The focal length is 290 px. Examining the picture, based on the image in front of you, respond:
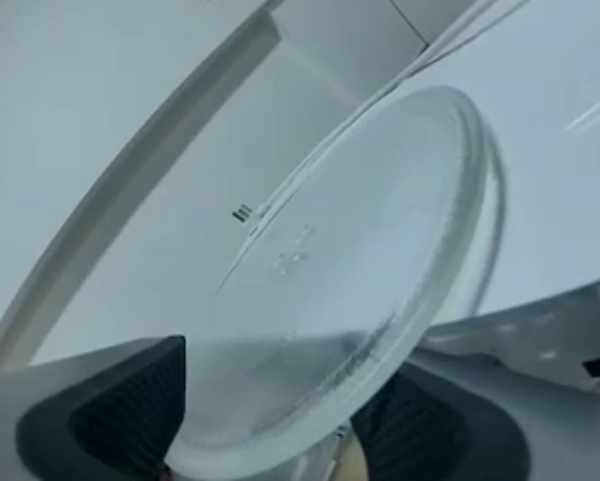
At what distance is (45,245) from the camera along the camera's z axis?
84.2 centimetres

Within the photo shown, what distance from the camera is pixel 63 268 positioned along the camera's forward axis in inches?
38.61

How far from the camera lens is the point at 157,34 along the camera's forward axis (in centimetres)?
93.1

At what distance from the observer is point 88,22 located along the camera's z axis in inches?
32.36

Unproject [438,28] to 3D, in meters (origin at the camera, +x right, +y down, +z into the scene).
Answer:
(0.828, -1.171, 1.362)

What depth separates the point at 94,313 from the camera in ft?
3.395

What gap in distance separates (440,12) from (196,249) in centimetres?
176.4

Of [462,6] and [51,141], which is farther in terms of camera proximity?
[462,6]

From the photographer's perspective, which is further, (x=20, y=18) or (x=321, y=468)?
(x=20, y=18)

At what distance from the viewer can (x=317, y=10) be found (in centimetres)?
121.6

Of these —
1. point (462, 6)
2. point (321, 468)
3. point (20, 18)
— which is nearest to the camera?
point (321, 468)

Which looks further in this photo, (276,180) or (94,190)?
(276,180)

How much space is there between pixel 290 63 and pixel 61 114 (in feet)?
3.426

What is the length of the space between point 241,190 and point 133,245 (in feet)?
1.644

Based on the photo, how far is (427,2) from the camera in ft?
4.131

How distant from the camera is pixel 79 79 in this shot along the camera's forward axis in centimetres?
83.7

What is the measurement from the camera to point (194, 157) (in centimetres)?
114.5

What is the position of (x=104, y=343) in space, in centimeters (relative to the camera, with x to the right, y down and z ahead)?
(-78.5, 44.7, 105.2)

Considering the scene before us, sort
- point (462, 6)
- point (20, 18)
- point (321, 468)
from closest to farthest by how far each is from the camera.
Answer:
point (321, 468), point (20, 18), point (462, 6)

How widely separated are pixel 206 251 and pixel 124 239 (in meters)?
0.339

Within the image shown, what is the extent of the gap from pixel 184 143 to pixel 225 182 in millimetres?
242

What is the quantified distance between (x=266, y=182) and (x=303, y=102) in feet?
1.439

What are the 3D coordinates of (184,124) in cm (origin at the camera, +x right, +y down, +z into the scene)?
(-48.5, -48.7, 112.3)
